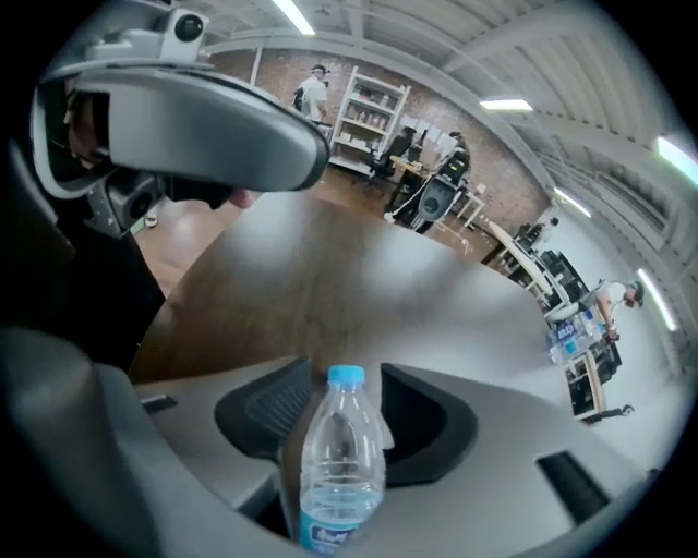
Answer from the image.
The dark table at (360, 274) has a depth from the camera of 27 cm.
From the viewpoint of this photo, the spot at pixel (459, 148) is 128 cm away.
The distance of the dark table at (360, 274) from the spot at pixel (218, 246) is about 23 cm.
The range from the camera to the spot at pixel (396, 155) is 230 cm.
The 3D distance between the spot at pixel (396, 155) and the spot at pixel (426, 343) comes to 305 cm.
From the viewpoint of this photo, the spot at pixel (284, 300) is 20 cm away.
